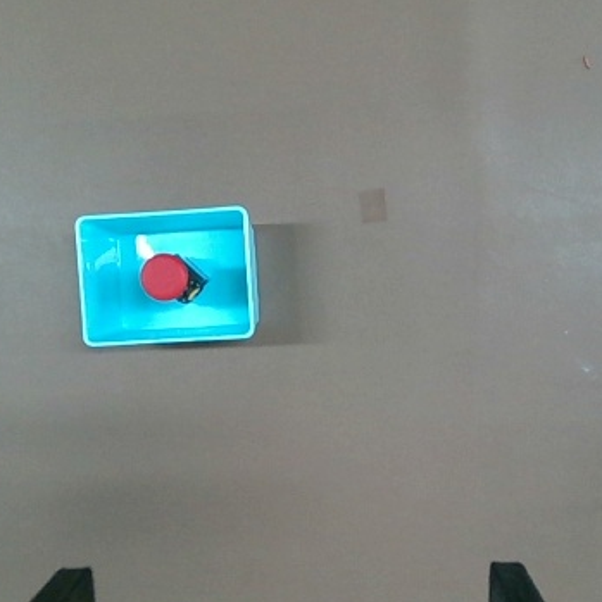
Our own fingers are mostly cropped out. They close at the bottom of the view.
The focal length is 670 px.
which direction should the robot hand go, and how much, to face the red cap seen at (166, 276) straight on
a) right 12.9 cm, down 7.0 cm b) left 12.9 cm, down 7.0 cm c) left 12.9 cm, up 7.0 cm d) right 12.9 cm, up 7.0 cm
-> c) left 12.9 cm, up 7.0 cm
how far forward along the gripper's pointing direction is the red cap seen at (166, 276) relative to the finger tips
a) 8.1 cm b) 38.2 cm c) 17.5 cm d) 3.7 cm
-> b) 38.2 cm
